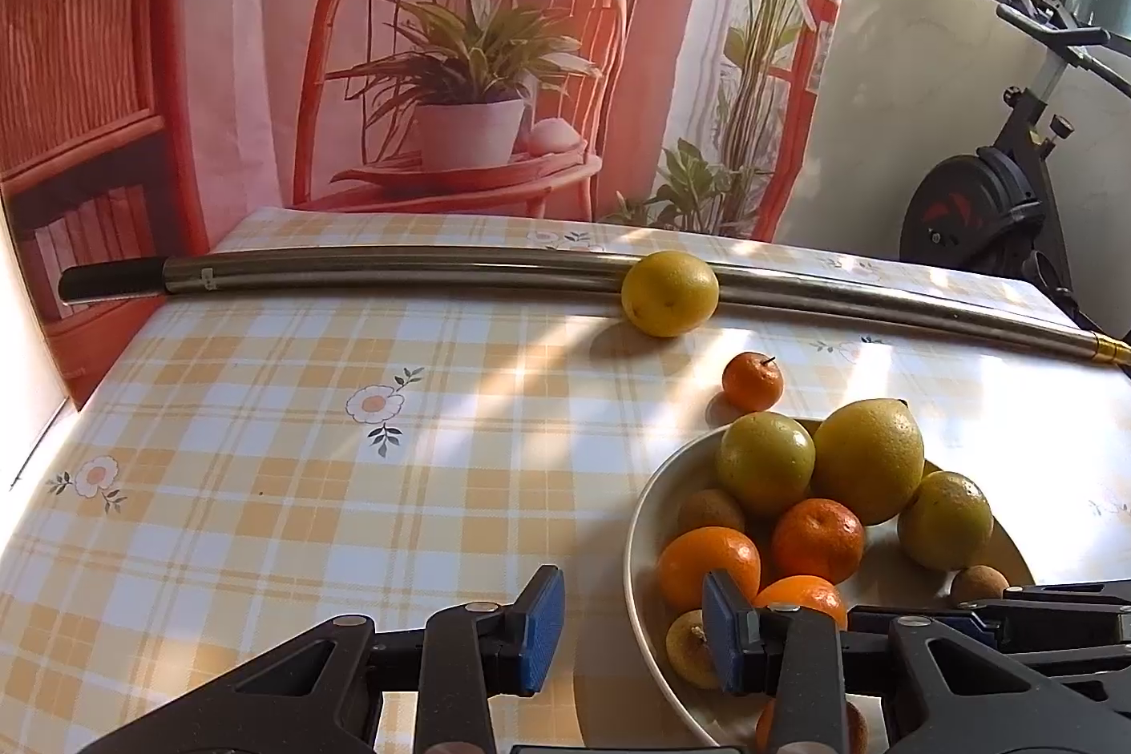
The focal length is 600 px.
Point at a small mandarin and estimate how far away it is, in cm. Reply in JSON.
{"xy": [752, 380], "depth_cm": 32.2}
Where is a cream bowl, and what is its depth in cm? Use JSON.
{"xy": [642, 538], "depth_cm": 22.8}
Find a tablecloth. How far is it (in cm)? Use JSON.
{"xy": [281, 458], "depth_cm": 25.6}
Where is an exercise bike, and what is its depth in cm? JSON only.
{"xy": [1043, 178], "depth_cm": 94.6}
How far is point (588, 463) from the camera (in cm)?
28.7
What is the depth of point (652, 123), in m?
0.788
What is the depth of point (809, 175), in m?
1.421
